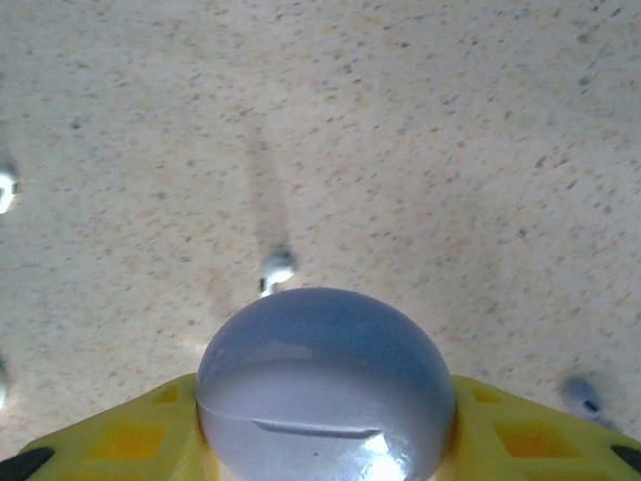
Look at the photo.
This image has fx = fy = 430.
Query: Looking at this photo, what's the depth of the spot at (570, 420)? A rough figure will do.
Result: 0.07 m
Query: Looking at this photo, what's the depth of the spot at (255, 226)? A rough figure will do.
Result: 0.23 m
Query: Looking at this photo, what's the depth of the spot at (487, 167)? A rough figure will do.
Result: 0.19 m
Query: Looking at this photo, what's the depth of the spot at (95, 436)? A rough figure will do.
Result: 0.07 m
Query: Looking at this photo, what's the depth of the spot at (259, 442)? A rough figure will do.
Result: 0.07 m
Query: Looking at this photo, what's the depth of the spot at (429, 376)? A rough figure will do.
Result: 0.07 m
